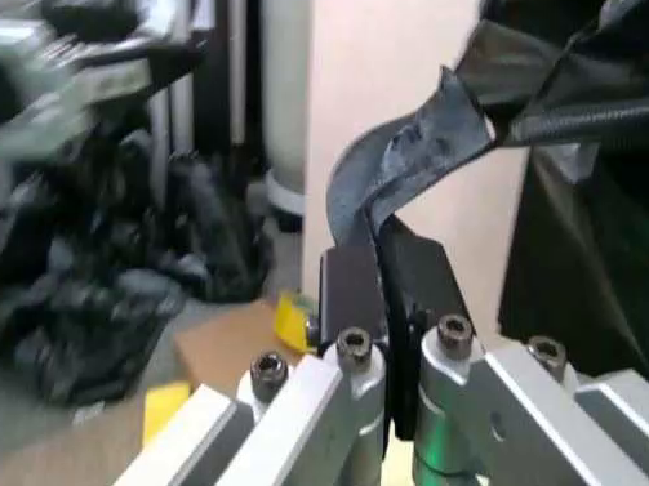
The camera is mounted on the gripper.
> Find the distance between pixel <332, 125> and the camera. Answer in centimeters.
72.8 cm.
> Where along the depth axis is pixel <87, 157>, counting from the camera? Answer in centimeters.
87.5 cm.
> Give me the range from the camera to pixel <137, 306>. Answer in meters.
0.853 m.
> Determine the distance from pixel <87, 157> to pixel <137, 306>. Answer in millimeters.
261 mm.
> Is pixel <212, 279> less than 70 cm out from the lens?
No.
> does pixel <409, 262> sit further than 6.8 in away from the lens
No.
